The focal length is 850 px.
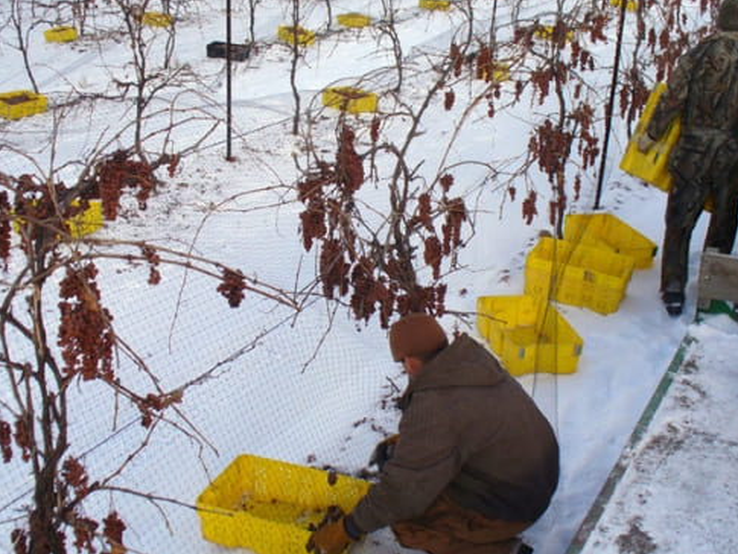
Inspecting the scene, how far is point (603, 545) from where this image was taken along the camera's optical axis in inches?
103

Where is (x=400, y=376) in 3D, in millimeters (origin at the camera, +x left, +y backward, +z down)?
(-160, -4295, 500)

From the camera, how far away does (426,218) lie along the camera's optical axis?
3157 millimetres

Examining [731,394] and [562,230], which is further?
[562,230]

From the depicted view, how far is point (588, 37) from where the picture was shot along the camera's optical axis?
12.1 meters

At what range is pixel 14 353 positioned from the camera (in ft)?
14.3

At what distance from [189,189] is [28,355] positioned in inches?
96.0

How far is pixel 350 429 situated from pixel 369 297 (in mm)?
1068

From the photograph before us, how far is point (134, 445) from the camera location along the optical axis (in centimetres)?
376

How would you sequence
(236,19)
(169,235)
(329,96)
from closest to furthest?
1. (169,235)
2. (329,96)
3. (236,19)

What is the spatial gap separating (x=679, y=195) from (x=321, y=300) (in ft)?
6.84

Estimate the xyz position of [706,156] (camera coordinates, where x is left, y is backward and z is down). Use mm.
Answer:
(-1791, -4543, -642)

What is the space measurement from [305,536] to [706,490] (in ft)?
4.53

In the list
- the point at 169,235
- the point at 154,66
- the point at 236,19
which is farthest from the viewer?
the point at 236,19

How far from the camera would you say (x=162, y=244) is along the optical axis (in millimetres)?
5433

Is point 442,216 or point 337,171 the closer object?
point 337,171

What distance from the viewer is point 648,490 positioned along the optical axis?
2875mm

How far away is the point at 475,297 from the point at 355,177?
210cm

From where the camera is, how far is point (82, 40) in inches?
427

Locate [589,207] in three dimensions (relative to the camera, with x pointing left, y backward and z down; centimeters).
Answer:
(-165, -640, -52)

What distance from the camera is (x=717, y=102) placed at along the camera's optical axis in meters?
4.45

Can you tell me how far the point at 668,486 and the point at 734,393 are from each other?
77 centimetres
